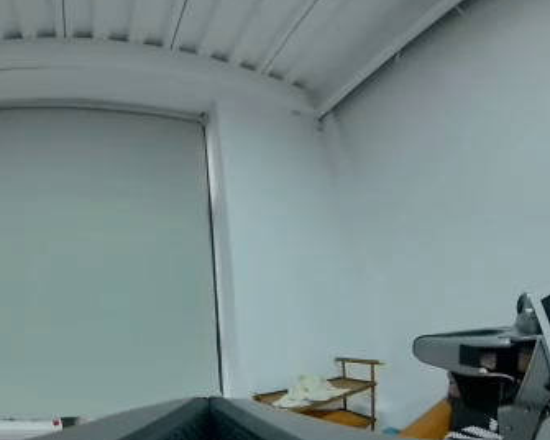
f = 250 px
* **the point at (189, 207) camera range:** 167cm
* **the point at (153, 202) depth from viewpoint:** 153cm
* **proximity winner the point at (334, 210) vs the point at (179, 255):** the point at (179, 255)
